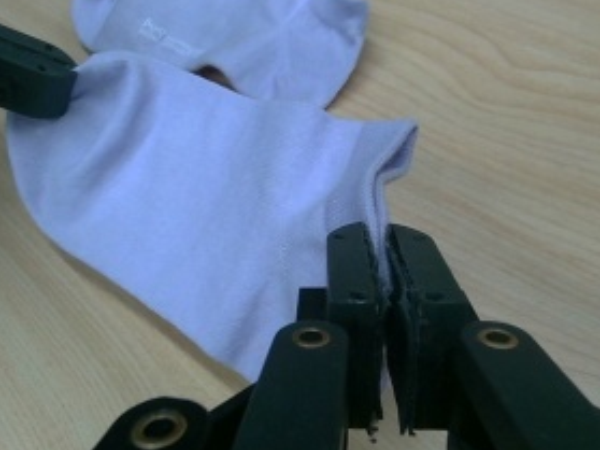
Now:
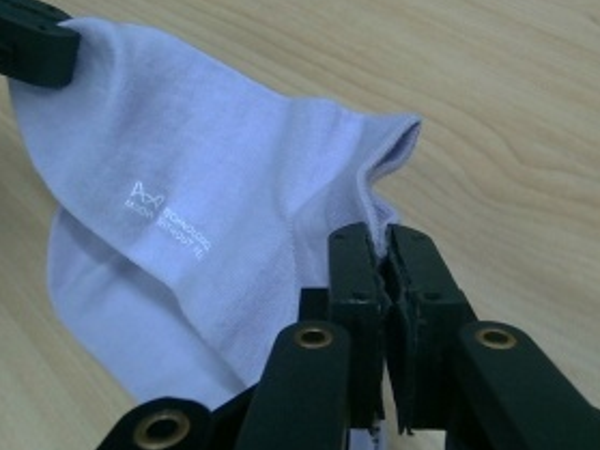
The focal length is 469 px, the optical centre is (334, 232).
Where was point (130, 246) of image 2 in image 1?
moved
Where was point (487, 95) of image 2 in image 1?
[476, 4]
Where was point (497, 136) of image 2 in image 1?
[488, 42]
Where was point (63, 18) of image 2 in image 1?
moved
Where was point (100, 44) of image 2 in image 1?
moved
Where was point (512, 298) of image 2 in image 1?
[505, 194]
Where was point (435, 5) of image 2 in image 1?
out of view
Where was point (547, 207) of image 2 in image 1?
[540, 106]
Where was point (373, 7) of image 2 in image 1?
out of view
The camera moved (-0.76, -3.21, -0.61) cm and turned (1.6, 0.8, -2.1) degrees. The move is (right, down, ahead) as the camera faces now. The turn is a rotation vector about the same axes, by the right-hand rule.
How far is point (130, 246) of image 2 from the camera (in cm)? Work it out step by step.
In image 1: it moved, so can't triangulate
Depth ≈ 17.5 cm
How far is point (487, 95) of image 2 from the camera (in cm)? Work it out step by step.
In image 1: (476, 4)
Lens distortion: small
With the camera's turn undone = (476, 4) rotated by (-1.6, -0.8, 2.1) degrees = (475, 26)
Parallax in y = 26 - 95 = -69 px
Pixels from centre = 26 - 232 = -206 px
Depth = (focal length * move down - pixels from centre * move ahead) / parallax = (469 * (-3.21) - (-206) * (-0.61)) / (-69) = (-1505.49 - 125.66) / (-69) = -1631.15 / (-69) = 23.6 cm
